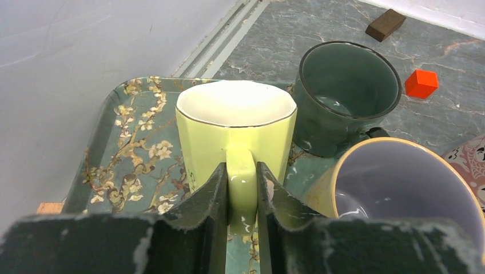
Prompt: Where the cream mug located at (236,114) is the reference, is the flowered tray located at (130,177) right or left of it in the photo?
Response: left

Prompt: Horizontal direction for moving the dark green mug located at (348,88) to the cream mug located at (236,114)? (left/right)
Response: left

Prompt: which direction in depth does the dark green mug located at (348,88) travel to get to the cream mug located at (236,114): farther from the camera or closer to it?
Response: closer

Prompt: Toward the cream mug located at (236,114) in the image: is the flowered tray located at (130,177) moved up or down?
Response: up

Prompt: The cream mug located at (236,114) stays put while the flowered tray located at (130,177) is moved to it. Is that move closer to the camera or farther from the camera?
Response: closer

